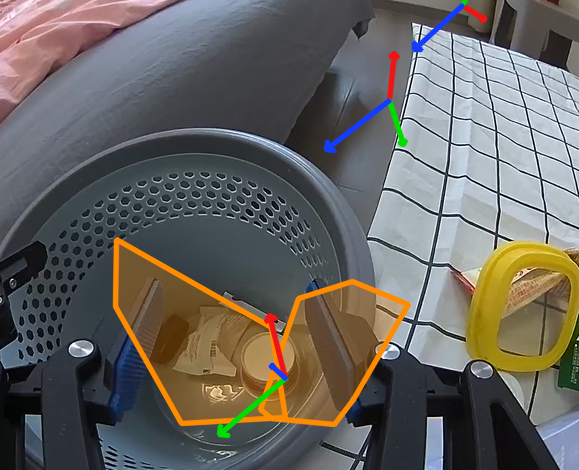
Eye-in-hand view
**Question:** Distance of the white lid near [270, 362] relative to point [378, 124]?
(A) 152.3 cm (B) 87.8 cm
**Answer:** (B)

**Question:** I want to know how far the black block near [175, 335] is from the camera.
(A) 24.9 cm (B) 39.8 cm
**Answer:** (B)

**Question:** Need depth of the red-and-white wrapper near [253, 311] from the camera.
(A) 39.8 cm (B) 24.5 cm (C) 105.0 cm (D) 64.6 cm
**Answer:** (A)

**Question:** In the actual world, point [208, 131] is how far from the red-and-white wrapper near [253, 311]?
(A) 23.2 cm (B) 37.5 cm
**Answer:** (A)

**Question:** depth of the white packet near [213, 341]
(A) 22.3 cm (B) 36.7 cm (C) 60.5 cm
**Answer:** (B)

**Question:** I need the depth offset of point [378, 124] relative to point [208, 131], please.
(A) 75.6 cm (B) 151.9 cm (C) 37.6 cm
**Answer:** (A)

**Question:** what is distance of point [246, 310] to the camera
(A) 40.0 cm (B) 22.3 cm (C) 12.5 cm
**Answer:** (A)

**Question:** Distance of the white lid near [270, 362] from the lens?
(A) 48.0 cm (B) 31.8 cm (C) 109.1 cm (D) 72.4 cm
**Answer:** (B)

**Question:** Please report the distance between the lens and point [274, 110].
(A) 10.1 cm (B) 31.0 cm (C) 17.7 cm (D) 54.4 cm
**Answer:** (D)

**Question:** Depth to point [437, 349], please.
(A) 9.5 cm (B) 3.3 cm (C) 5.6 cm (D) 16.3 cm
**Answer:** (D)

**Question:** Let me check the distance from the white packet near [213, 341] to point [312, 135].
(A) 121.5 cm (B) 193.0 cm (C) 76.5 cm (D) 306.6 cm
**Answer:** (C)

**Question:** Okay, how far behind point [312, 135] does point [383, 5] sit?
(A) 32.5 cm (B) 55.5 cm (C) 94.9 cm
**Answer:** (B)

